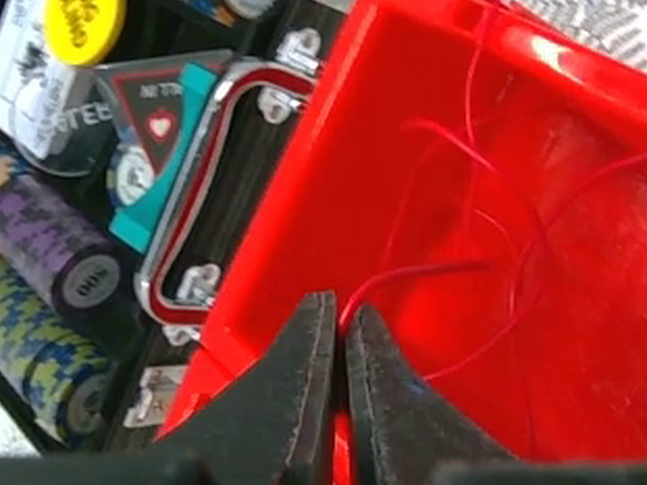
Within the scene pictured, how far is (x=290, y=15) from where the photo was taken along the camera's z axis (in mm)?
285

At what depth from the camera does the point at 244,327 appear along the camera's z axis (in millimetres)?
235

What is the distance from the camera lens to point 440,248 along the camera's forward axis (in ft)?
0.922

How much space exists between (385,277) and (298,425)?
0.187 meters

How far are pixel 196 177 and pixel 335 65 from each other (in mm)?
82

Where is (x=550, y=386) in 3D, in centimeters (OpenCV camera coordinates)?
(7.1, 4.5, 25.5)

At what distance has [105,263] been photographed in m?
0.356

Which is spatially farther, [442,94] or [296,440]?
[442,94]

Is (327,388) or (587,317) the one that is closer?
(327,388)

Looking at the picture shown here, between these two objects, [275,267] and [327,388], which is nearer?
[327,388]

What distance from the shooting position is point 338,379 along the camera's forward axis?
0.349ft

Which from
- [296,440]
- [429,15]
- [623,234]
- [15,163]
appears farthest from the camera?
[15,163]

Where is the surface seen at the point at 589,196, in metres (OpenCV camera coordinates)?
(0.083, -0.014, 0.251)

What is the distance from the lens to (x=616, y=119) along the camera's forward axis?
0.177 meters

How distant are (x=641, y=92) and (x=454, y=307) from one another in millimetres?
124

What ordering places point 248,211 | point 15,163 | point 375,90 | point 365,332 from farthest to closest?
1. point 15,163
2. point 248,211
3. point 375,90
4. point 365,332

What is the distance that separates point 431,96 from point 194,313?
0.416ft

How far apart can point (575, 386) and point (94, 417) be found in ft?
0.664

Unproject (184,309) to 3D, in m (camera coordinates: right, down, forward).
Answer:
(-0.051, 0.024, 0.302)

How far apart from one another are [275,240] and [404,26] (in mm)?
68

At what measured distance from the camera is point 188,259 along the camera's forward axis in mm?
301

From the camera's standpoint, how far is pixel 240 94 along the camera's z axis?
274mm

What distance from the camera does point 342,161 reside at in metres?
0.228
